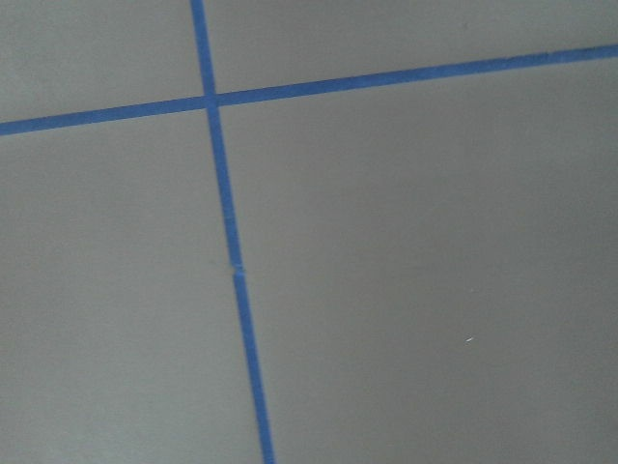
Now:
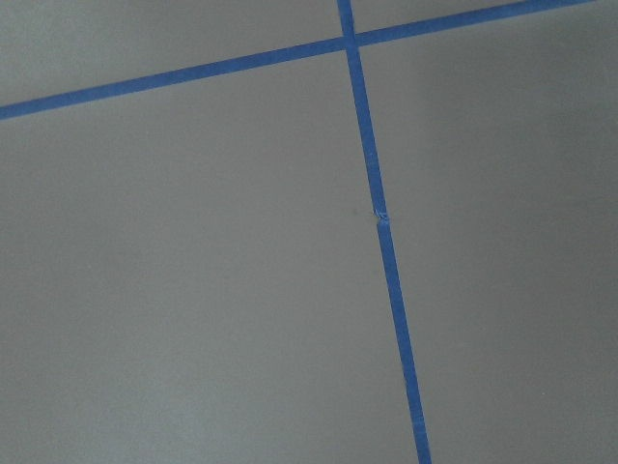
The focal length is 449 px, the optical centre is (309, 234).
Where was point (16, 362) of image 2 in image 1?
out of view
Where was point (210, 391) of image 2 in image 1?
out of view
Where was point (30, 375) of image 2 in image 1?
out of view
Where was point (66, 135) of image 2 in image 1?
out of view
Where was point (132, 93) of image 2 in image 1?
out of view
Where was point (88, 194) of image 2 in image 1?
out of view
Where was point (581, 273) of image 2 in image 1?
[350, 351]
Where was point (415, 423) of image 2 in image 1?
out of view
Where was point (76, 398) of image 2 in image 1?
out of view
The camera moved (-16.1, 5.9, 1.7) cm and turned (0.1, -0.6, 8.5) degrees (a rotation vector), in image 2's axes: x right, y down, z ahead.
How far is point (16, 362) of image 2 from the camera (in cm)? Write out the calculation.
In image 1: out of view, so can't triangulate
Depth by eye ≈ 36.1 cm
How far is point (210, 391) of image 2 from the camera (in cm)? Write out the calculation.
In image 1: out of view, so can't triangulate
Depth by eye ≈ 36.0 cm
